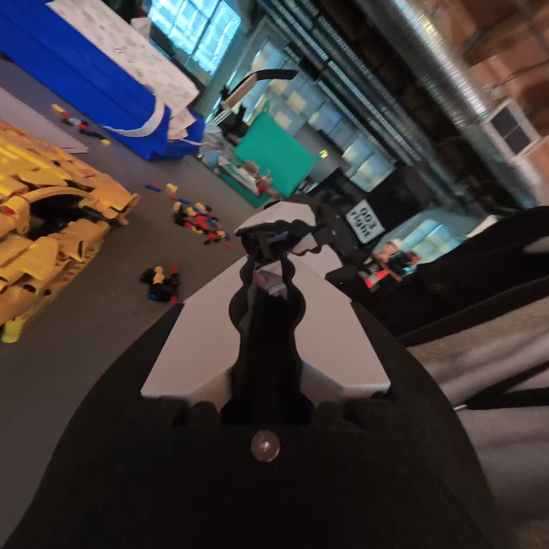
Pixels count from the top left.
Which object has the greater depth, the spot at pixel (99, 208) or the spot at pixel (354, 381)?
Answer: The spot at pixel (99, 208).
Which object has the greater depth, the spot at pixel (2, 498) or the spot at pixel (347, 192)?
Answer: The spot at pixel (347, 192).
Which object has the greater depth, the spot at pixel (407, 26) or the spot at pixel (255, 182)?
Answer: The spot at pixel (407, 26).
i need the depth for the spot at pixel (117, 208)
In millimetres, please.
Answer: 203 millimeters.
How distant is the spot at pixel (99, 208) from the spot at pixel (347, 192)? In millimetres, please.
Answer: 1303 millimeters.
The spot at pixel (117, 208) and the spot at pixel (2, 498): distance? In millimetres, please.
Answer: 184 millimeters.
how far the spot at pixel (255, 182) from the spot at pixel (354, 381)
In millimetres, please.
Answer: 1078 millimeters.
